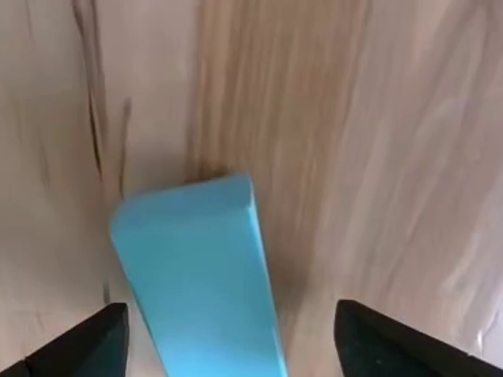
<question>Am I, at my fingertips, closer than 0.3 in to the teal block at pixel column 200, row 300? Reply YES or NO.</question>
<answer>NO.</answer>
